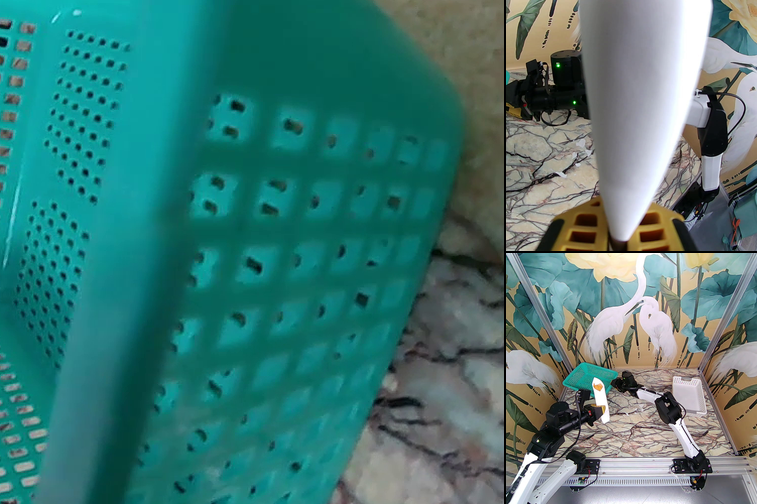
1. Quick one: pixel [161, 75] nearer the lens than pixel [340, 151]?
Yes.
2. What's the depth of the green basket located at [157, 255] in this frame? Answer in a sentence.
The green basket located at [157, 255] has a depth from the camera of 69 mm.
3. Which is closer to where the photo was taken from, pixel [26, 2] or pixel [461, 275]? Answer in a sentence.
Of pixel [26, 2] and pixel [461, 275], nearest the camera position is pixel [461, 275].
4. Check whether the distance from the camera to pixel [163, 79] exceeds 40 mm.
Yes.
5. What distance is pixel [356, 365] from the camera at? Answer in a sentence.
The camera is separated from pixel [356, 365] by 150 mm.
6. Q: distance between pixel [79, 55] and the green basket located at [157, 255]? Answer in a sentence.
The actual distance between pixel [79, 55] and the green basket located at [157, 255] is close to 293 mm.
